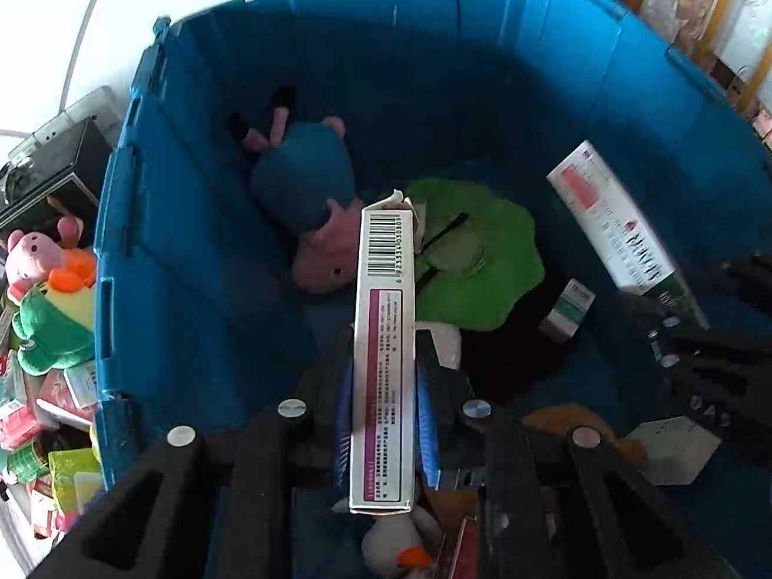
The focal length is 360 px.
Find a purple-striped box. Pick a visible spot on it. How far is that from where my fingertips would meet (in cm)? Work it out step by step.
Where the fingertips would meet: pixel (379, 339), depth: about 13.1 cm
Purple-striped box: pixel (386, 350), depth: about 11.4 cm
Ahead = object depth - fingertip depth = 11.4 - 13.1 = -1.7 cm
Right of the fingertips: about 0.2 cm
Down from the fingertips: about -0.1 cm
Distance = sqrt(ahead^2 + right^2 + down^2) = sqrt((-1.7)^2 + 0.2^2 + (-0.1)^2) = 1.7 cm
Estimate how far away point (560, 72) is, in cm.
30.7
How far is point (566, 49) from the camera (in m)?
0.286
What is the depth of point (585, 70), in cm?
27.5
